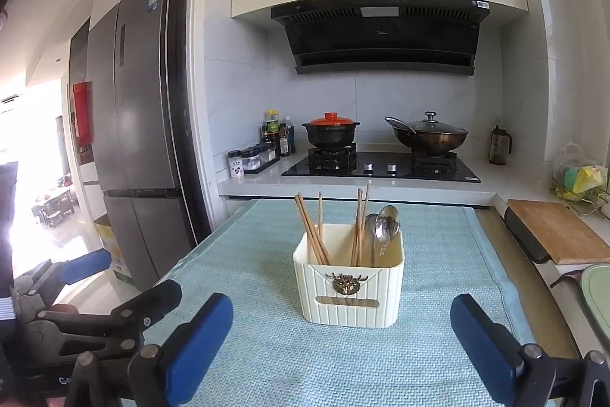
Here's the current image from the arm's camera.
What's the actual width across the red-lidded pot near x=328, y=132 (inches)? Return JSON. -> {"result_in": 8.0}
